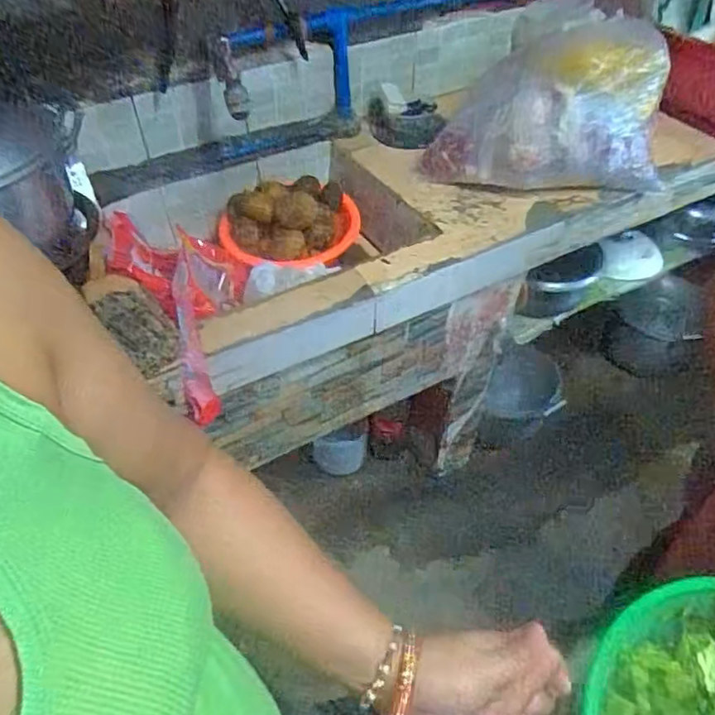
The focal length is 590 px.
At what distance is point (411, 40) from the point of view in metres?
1.313

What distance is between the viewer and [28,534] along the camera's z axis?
24.0 centimetres

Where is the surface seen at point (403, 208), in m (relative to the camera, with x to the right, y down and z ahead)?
(0.089, -0.287, 1.147)

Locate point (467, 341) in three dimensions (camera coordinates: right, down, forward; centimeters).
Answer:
(22.7, -3.3, 122.9)

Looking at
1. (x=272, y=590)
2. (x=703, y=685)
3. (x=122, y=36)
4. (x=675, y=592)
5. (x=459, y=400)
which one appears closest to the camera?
(x=272, y=590)

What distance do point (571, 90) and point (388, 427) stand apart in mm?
843

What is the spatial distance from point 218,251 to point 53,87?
1.189ft

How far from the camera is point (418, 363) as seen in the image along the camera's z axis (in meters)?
1.181

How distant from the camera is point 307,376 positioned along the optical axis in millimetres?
1013

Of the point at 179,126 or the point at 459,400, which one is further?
the point at 459,400

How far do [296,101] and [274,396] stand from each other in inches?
23.80

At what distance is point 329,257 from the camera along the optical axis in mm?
1103

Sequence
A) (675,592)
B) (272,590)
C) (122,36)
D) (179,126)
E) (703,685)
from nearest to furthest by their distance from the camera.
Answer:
(272,590), (703,685), (675,592), (122,36), (179,126)

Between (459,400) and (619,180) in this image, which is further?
(459,400)

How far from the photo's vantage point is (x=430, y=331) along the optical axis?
1115 mm

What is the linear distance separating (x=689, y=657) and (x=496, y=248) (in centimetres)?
66.2

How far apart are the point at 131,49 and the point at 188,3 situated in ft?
0.411

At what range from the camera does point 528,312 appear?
4.358ft

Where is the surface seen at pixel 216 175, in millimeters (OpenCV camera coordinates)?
(-279, -361, 1177)

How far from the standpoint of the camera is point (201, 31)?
1.049 meters

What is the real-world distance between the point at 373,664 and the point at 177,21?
1.068m

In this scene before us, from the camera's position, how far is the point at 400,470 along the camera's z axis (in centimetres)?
157.2

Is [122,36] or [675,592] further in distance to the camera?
[122,36]
